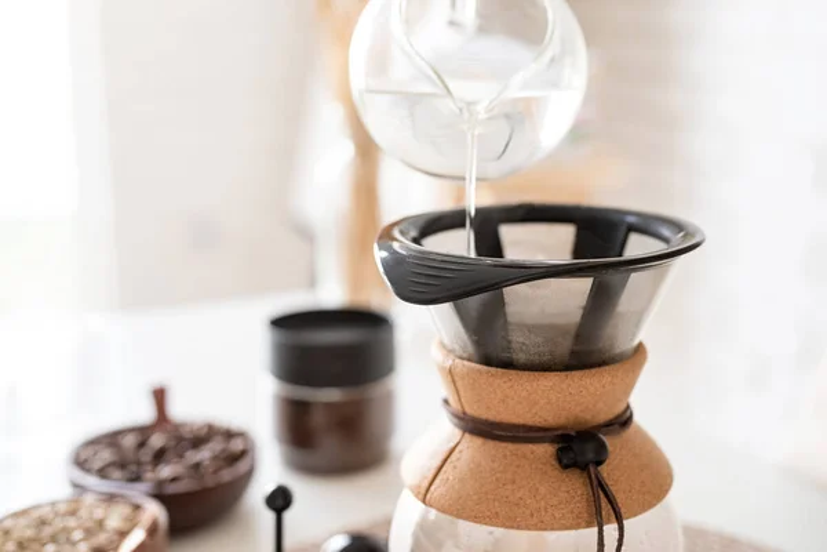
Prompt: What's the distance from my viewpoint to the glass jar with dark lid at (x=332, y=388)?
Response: I'd say 37.0 inches.

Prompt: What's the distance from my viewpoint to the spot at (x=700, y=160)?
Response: I'd say 44.6 inches.

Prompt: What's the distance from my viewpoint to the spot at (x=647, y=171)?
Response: I'd say 46.9 inches.

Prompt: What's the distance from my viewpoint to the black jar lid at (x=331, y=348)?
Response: I'd say 36.8 inches.

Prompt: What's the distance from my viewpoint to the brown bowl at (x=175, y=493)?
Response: I'd say 33.6 inches.

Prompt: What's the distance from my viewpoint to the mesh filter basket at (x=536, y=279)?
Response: I'd say 25.3 inches.

